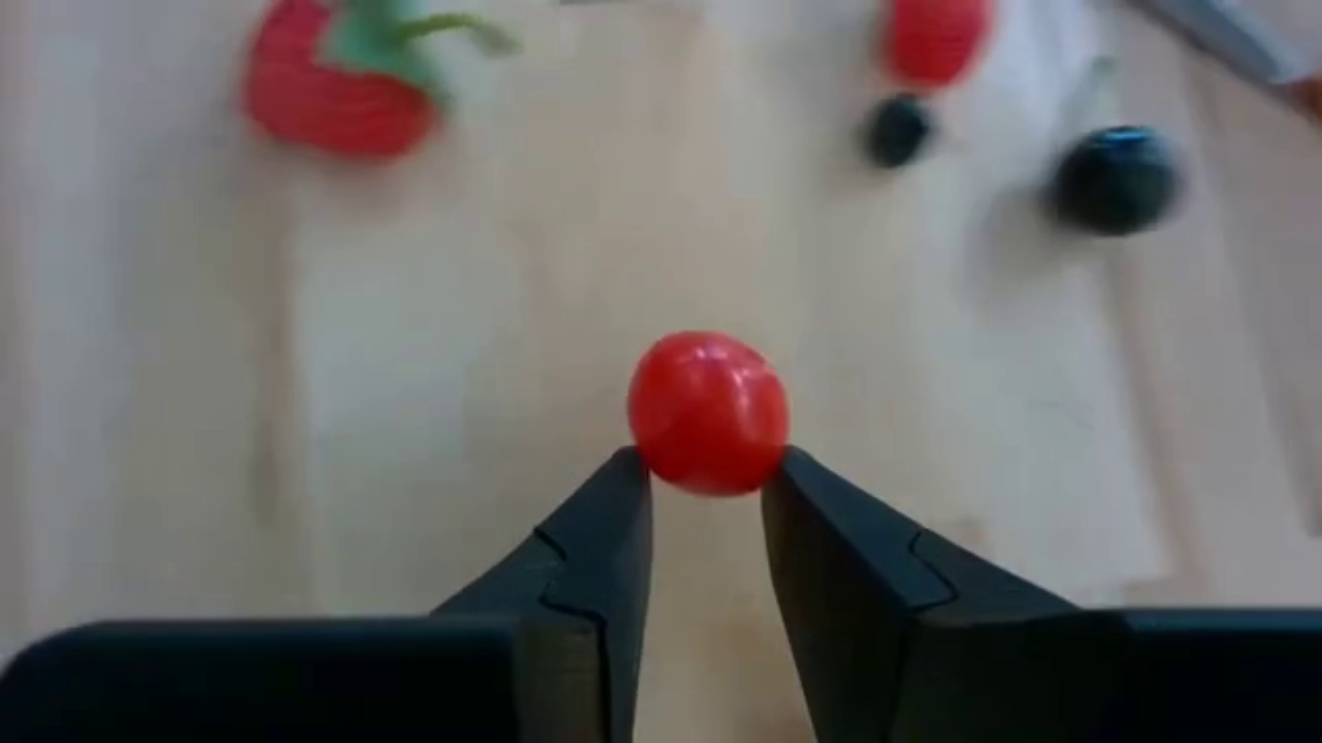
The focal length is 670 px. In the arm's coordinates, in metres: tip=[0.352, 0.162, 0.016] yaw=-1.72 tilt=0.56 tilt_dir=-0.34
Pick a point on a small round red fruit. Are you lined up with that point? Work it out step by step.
Small round red fruit: at (709, 415)
Where the gripper would land: (719, 481)
Error right in the image ≈ -0.005 m
Error up in the image ≈ 0.008 m
Image right, in the arm's axes = (cos(yaw), sin(yaw)) = (cos(-1.72), sin(-1.72)) = (-0.149, -0.989)
Image up, in the arm's axes = (-sin(yaw), cos(yaw)) = (0.989, -0.149)
Move = error right * image right + error up * image up = -0.005 * (-0.149, -0.989) + 0.008 * (0.989, -0.149) = (0.009, 0.004) m
Target = tip + move = (0.352, 0.162) + (0.009, 0.004) = (0.361, 0.166) m
Distance to move = sqrt(0.009^2 + 0.004^2) = 0.010 m
Lined up (within 0.02 m)? 0.010 < 0.02, so yes
